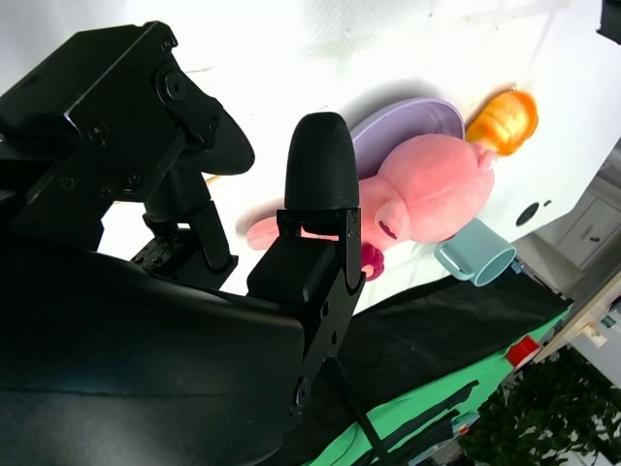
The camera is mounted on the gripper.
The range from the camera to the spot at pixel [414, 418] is 94.4 cm.
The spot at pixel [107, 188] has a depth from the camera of 7.6 cm.
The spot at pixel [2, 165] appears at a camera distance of 7.3 cm.
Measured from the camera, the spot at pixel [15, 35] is 19.9 cm away.
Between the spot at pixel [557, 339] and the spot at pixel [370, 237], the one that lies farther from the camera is the spot at pixel [557, 339].
